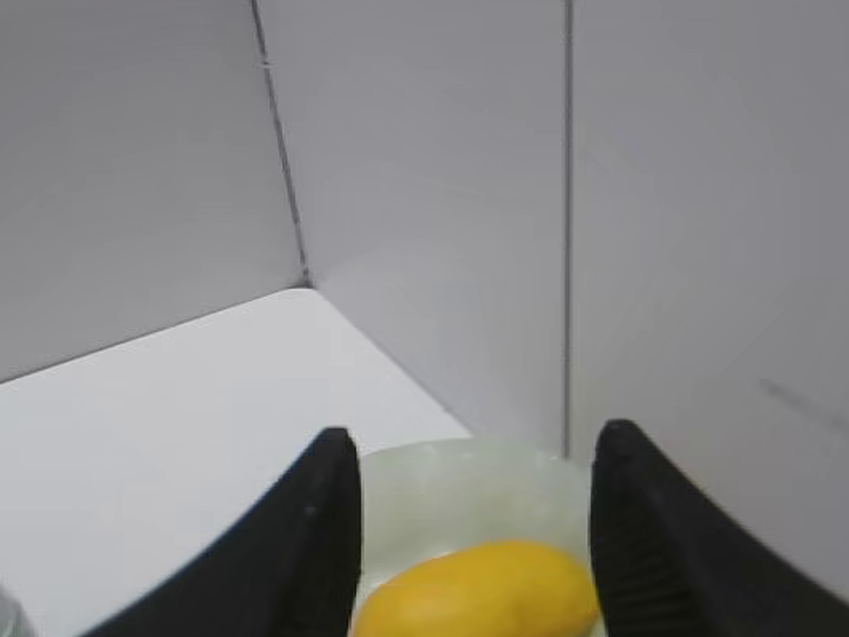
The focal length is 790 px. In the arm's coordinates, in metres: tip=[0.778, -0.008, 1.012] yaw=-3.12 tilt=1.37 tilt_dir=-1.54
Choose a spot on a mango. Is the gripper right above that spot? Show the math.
Mango: pixel (471, 618)
Spot straight below the gripper: below the image
Offset right in the image: about -0.013 m
Offset up in the image: about 0.132 m
Image right, in the arm's axes = (cos(yaw), sin(yaw)) = (cos(-3.12), sin(-3.12)) = (-1.000, -0.022)
Image up, in the arm's axes = (-sin(yaw), cos(yaw)) = (0.022, -1.000)
Move = offset right * image right + offset up * image up = -0.013 * (-1.000, -0.022) + 0.132 * (0.022, -1.000) = (0.016, -0.132) m
Target = tip + move = (0.778, -0.008) + (0.016, -0.132) = (0.794, -0.140) m
Distance to move = sqrt(0.016^2 + (-0.132)^2) = 0.133 m
Lined up (within 0.02 m)? 0.133 >= 0.02, so no
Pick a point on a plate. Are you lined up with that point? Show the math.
Plate: pixel (453, 488)
Spot straight below the gripper: below the image
Offset right in the image: about -0.024 m
Offset up in the image: about 0.236 m
Image right, in the arm's axes = (cos(yaw), sin(yaw)) = (cos(-3.12), sin(-3.12)) = (-1.000, -0.022)
Image up, in the arm's axes = (-sin(yaw), cos(yaw)) = (0.022, -1.000)
Move = offset right * image right + offset up * image up = -0.024 * (-1.000, -0.022) + 0.236 * (0.022, -1.000) = (0.029, -0.235) m
Target = tip + move = (0.778, -0.008) + (0.029, -0.235) = (0.807, -0.243) m
Distance to move = sqrt(0.029^2 + (-0.235)^2) = 0.237 m
Lined up (within 0.02 m)? 0.237 >= 0.02, so no
